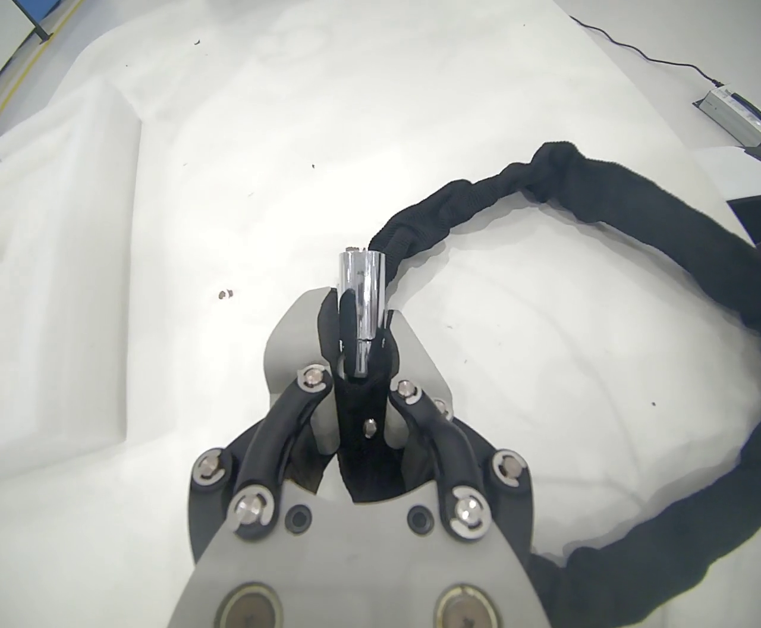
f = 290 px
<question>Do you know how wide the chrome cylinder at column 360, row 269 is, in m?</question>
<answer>0.02 m</answer>
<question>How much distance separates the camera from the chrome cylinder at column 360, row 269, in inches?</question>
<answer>5 in</answer>
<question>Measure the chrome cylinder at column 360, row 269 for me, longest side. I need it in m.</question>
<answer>0.05 m</answer>
